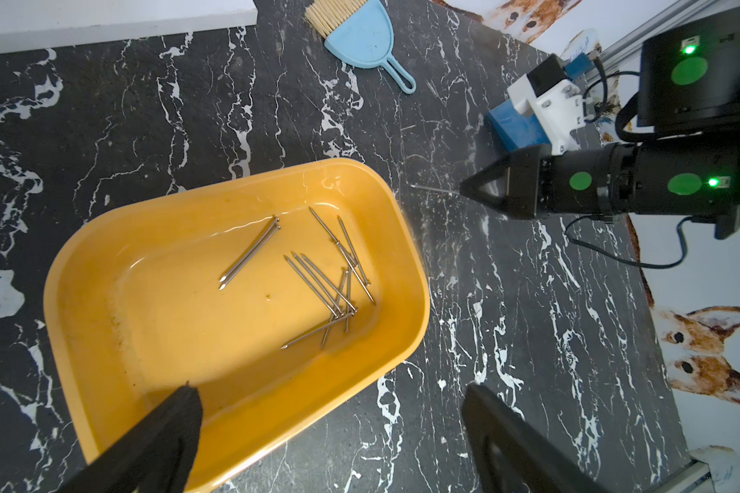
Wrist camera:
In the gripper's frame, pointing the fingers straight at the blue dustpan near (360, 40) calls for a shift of 0.03 m right and 0.14 m up.
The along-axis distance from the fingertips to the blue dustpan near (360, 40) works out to 0.36 m.
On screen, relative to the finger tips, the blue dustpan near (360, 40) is higher.
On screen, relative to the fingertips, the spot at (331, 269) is higher.
